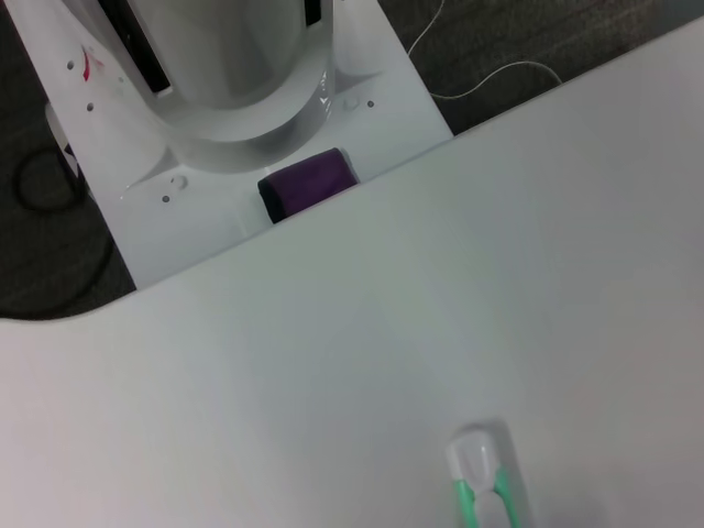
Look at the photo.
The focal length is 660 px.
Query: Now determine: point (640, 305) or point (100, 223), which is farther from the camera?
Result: point (100, 223)
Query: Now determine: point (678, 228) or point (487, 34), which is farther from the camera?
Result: point (487, 34)
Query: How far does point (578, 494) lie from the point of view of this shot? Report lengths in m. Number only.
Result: 0.209
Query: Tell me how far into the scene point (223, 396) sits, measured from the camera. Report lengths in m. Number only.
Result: 0.213
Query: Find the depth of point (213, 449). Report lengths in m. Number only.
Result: 0.210
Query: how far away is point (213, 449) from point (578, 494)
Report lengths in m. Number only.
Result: 0.114
